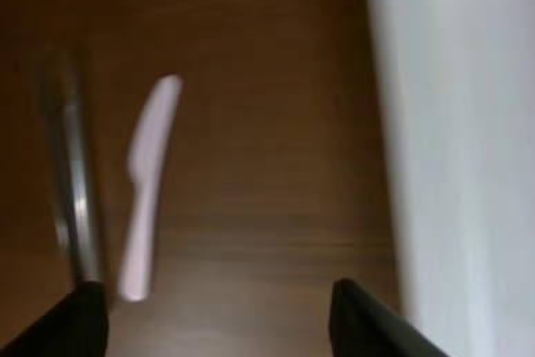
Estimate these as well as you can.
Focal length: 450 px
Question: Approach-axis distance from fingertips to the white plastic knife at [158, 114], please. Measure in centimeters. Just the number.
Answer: 21.7

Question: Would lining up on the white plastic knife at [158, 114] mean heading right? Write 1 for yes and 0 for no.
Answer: 0

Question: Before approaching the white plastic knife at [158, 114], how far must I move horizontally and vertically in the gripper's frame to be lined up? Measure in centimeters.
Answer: left: 4.4 / down: 4.5

